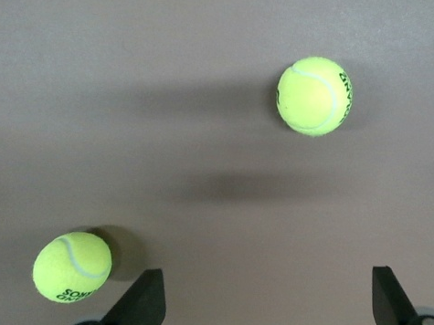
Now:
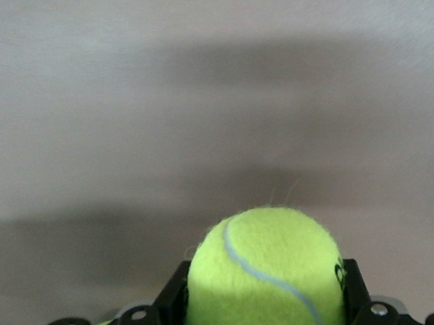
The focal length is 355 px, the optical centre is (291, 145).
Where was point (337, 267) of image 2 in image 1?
on the gripper
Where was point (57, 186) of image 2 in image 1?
[20, 114]
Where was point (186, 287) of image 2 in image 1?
on the gripper
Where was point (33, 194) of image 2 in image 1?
out of view
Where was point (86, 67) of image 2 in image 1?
[51, 5]
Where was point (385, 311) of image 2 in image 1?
on the gripper
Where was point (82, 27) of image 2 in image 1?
out of view
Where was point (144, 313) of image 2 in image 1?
on the gripper
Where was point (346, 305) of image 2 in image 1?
on the gripper
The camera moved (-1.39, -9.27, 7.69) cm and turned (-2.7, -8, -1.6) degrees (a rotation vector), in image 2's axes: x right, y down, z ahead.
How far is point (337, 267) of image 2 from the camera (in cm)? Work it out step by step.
Same point in image 1: it moves with the camera, so can't triangulate
Depth by eye ≈ 13.7 cm
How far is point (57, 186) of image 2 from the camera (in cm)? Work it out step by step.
Same point in image 1: (20, 114)
Lens distortion: small
With the camera's turn undone = (20, 114) rotated by (2.7, 8, 1.6) degrees = (91, 94)
Parallax in y = 94 - 186 = -92 px
Pixels from centre = 94 - 145 = -51 px
Depth = (focal length × move down - pixels from centre × move ahead) / parallax = (355 × (-9.27) - (-51) × 7.69) / (-92) = (-3290.85 - (-392.19)) / (-92) = -2898.66 / (-92) = 31.5 cm
